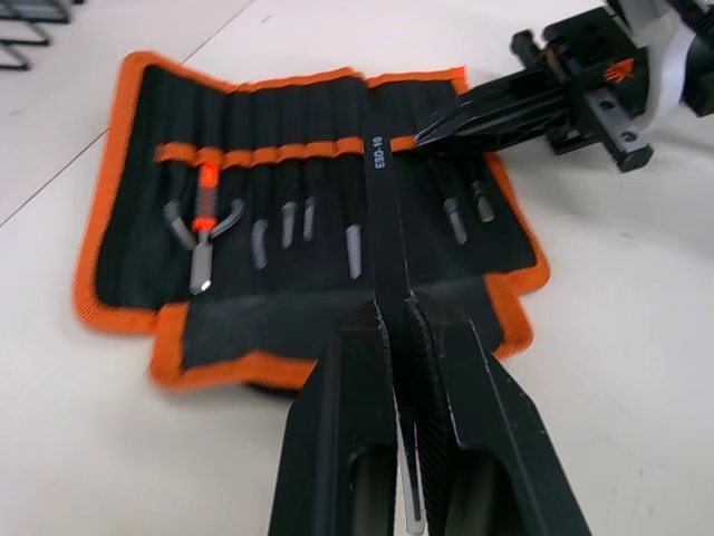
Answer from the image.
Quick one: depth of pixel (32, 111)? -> 29.8 centimeters
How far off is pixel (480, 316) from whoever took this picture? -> 19.4 centimeters
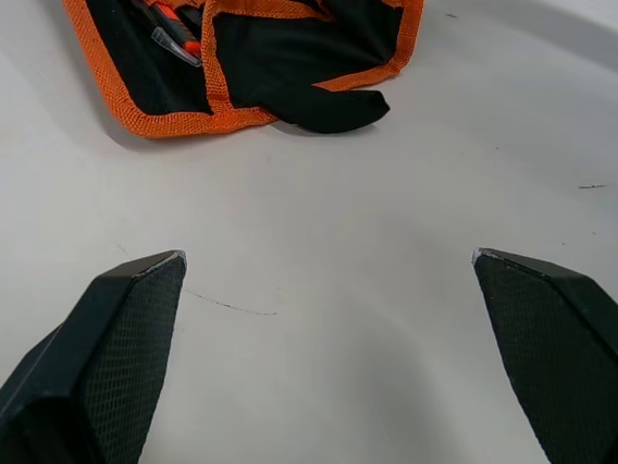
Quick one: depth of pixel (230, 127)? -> 18.3 centimeters
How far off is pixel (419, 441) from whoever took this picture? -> 12.0 centimeters
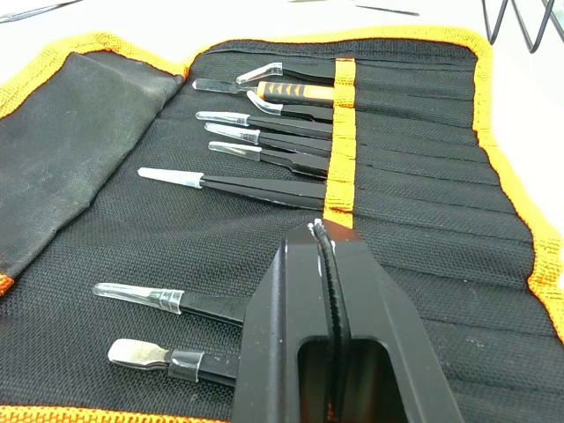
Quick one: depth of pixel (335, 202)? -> 12.4 centimeters
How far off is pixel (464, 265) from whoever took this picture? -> 10.8 centimeters
